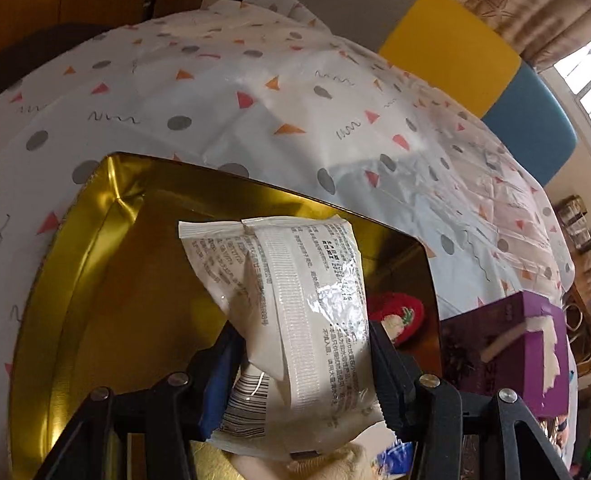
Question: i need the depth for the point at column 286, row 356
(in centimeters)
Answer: 9.3 centimeters.

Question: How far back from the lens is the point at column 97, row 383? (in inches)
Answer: 5.1 inches.

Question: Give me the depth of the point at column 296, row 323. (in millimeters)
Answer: 97 millimeters.

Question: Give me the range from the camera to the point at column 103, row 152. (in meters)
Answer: 0.216 meters.

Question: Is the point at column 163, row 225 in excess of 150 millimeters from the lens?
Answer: Yes.

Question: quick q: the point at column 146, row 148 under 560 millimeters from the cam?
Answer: Yes.

